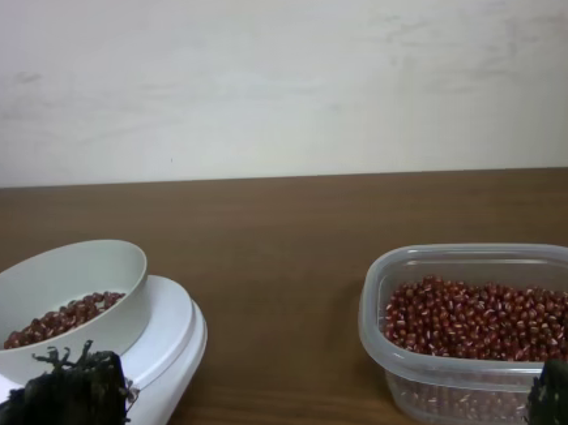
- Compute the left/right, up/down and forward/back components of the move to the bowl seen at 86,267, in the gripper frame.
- left: 203 mm, down: 105 mm, forward: 224 mm
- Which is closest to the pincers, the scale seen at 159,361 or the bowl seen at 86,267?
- the scale
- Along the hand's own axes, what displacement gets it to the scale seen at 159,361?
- left: 121 mm, down: 136 mm, forward: 151 mm
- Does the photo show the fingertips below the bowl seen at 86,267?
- yes
